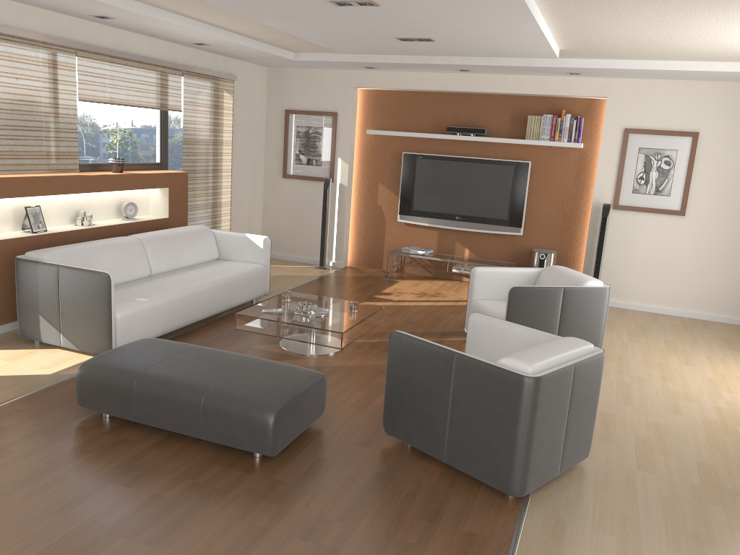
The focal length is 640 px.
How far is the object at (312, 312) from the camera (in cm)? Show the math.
Edges: (294, 312), (329, 310)
Physical size ≈ 27.3 cm
Size in the image = √((329 - 294)² + (312 - 310)²) = 35 px
Distance from the camera = focal length · physical size / size in the image = 640 · 27.3 / 35 = 499.2 cm
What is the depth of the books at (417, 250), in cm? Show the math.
Edges: (401, 248), (432, 253)
Physical size ≈ 39.7 cm
Size in the image = √((432 - 401)² + (253 - 248)²) = 31 px
Distance from the camera = focal length · physical size / size in the image = 640 · 39.7 / 31 = 819.6 cm
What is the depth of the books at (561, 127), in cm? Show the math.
Edges: (564, 109), (559, 142)
Physical size ≈ 38.2 cm
Size in the image = √((564 - 559)² + (142 - 109)²) = 33 px
Distance from the camera = focal length · physical size / size in the image = 640 · 38.2 / 33 = 740.8 cm
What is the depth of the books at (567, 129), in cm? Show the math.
Edges: (568, 113), (565, 142)
Physical size ≈ 33.3 cm
Size in the image = √((568 - 565)² + (142 - 113)²) = 29 px
Distance from the camera = focal length · physical size / size in the image = 640 · 33.3 / 29 = 734.9 cm
